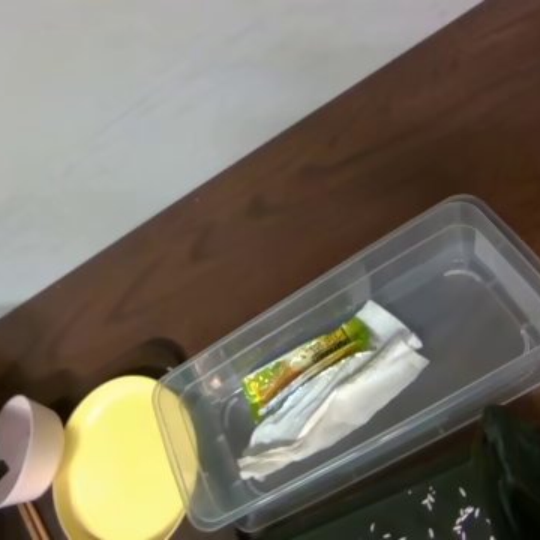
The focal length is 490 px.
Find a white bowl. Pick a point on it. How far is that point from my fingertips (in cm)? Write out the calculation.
Where the fingertips would meet: at (227, 446), depth ≈ 9.5 cm
White bowl: at (27, 426), depth ≈ 54.5 cm
Ahead = object depth − fingertip depth = 54.5 − 9.5 = 45.0 cm
Right of the fingertips ≈ -22.5 cm
Down from the fingertips ≈ 14.4 cm
Distance = √(ahead² + right² + down²) = √(45.0² + (-22.5)² + 14.4²) = 52.3 cm
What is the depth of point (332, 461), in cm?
40.6
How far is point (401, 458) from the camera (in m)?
0.409
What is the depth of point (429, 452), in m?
0.402
